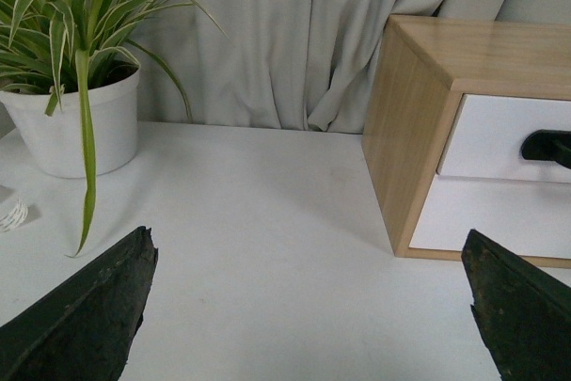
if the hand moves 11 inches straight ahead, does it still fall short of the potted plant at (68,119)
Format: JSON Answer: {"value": true}
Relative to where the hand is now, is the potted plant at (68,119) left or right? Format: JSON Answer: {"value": "left"}
